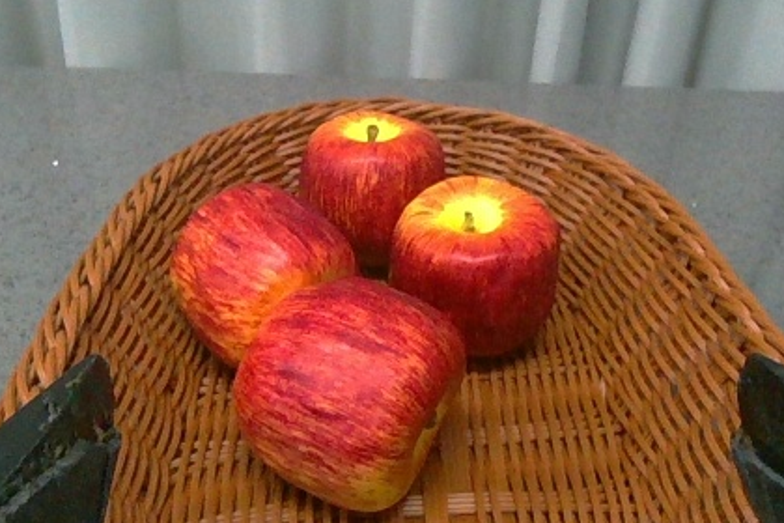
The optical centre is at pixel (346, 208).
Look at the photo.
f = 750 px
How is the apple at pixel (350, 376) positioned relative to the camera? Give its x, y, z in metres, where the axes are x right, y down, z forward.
(0.001, 0.049, 0.217)
